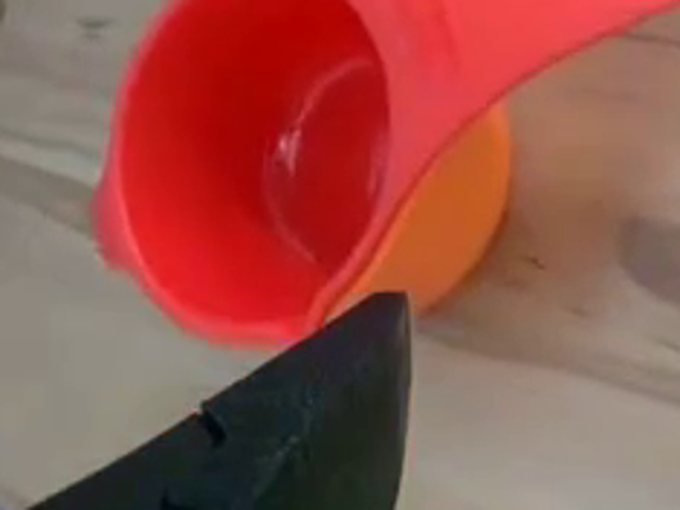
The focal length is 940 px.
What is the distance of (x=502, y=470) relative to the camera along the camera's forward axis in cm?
22.4

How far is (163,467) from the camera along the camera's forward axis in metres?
0.070

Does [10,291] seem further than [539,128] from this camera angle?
Yes

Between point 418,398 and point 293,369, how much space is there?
15.7cm

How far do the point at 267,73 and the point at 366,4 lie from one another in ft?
0.185

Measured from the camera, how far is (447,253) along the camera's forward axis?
0.213 m

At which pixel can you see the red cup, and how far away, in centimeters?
[308, 152], 24.2 centimeters

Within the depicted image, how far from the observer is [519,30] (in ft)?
0.544

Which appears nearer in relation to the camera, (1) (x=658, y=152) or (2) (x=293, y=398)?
(2) (x=293, y=398)

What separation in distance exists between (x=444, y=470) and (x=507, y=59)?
11.1cm

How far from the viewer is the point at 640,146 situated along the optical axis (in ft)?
0.665

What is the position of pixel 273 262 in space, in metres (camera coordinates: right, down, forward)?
(-0.015, 0.001, 0.234)

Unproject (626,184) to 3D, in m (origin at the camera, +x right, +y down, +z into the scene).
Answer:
(0.065, -0.016, 0.205)

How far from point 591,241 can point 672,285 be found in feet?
0.071

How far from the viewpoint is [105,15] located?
12.58 inches

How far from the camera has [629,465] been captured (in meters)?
0.204

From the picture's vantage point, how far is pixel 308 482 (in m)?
0.073

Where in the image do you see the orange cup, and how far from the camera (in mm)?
(449,210), 202 mm

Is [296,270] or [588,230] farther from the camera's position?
[296,270]
